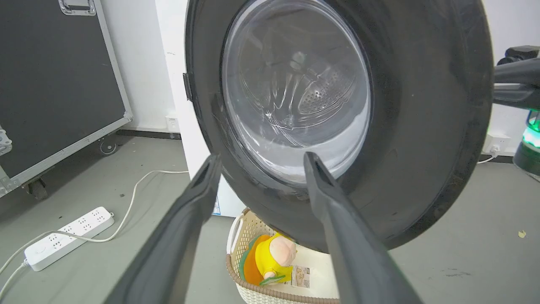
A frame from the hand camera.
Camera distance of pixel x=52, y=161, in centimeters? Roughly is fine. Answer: about 76 centimeters
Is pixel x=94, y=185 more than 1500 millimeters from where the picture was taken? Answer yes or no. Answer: no
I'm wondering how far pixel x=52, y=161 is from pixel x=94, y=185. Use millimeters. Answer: about 173 millimeters
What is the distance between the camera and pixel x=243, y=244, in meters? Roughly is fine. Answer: about 0.53 meters
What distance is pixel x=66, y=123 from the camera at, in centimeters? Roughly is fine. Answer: about 81 centimeters
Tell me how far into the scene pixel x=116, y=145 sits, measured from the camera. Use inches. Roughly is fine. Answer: about 45 inches
